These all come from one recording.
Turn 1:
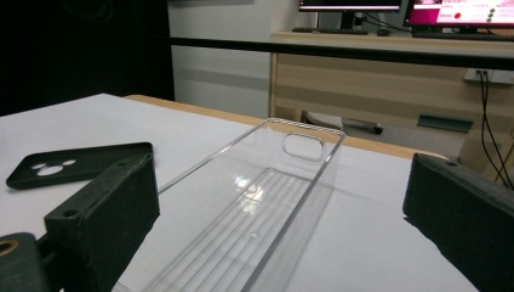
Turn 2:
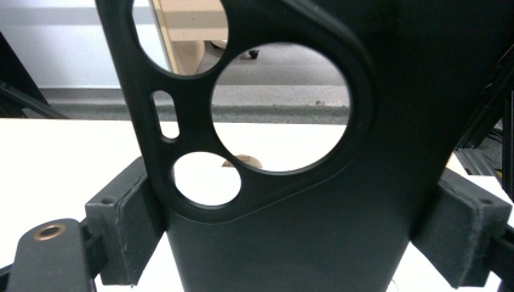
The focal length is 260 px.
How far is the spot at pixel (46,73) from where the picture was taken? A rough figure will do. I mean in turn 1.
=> It's 1265 millimeters away.
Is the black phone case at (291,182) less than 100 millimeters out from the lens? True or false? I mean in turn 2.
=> True
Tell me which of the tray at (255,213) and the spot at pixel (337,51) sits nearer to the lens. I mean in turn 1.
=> It's the tray at (255,213).
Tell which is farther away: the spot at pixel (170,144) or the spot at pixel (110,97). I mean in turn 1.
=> The spot at pixel (110,97) is further.
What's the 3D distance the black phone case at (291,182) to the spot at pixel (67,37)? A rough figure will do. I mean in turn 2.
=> I'd say 1591 millimeters.
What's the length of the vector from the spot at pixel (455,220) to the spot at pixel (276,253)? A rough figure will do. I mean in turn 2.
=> Roughly 49 millimeters in a straight line.
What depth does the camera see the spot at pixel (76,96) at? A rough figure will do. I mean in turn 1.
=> 1396 millimeters, roughly.
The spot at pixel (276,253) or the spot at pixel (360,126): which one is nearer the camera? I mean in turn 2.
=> the spot at pixel (360,126)
